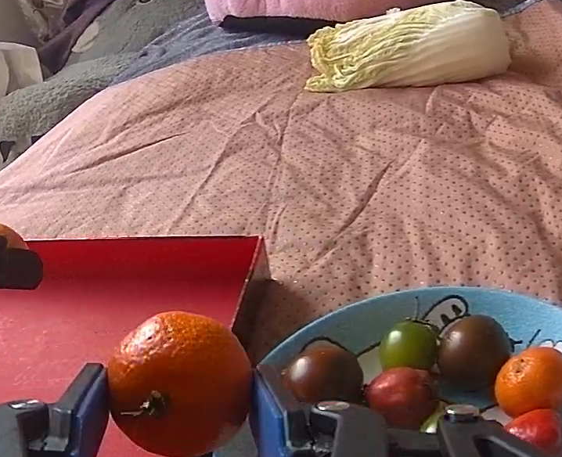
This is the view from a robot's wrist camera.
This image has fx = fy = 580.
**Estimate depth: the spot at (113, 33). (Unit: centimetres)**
About 136.3 cm.

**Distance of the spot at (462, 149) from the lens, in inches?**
Approximately 17.3 in.

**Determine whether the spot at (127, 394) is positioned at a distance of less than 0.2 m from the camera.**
yep

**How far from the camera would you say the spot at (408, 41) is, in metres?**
The depth is 0.528 m.

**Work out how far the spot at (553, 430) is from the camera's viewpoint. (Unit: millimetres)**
220 mm, roughly.

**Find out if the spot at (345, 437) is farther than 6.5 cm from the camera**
yep

